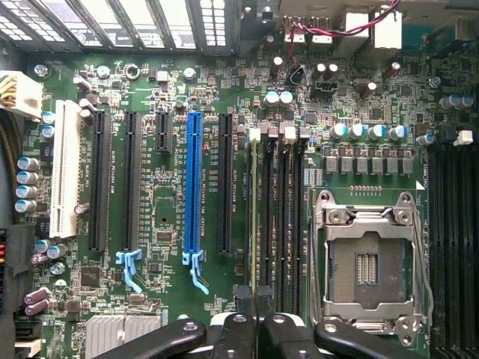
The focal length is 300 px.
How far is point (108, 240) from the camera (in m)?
0.196
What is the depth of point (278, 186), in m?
0.200
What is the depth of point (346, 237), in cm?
19.6
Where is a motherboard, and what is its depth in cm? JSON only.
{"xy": [190, 179], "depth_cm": 19.3}
